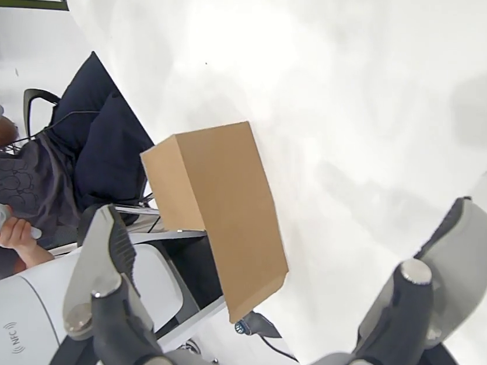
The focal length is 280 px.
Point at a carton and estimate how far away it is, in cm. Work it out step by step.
Location: (223, 208)
Opposite edges: (192, 131), (250, 311)
Size in the image = sqrt((250 - 192)^2 + (311 - 131)^2) = 189 px
Actual size: about 17.0 cm
Distance = focal length * actual size / size in the image = 280 * 17.0 / 189 = 25.2 cm
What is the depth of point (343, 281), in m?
0.249
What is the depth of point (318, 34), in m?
0.193
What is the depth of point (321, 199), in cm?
23.9
